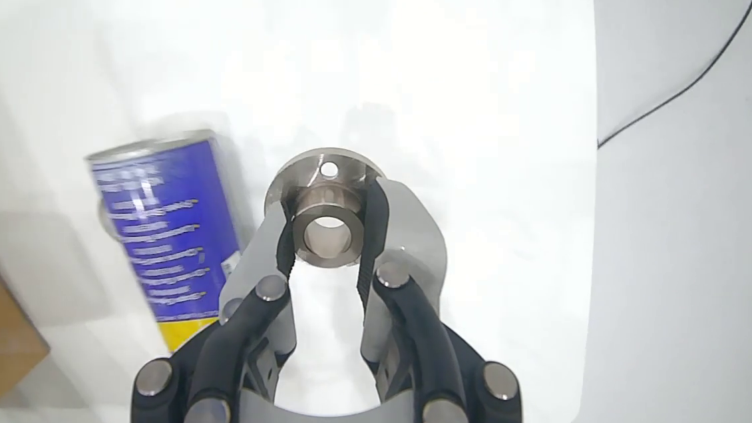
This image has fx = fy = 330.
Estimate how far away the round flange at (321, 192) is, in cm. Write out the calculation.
Real size ≈ 4.6 cm
Opposite edges: (302, 260), (335, 148)
Apparent size = √((335 - 302)² + (260 - 148)²) = 117 px
Depth = focal length × real size / apparent size = 330 × 4.6 / 117 = 13.0 cm
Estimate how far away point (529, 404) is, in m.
0.259
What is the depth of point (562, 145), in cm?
18.7
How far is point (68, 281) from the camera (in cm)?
26.0
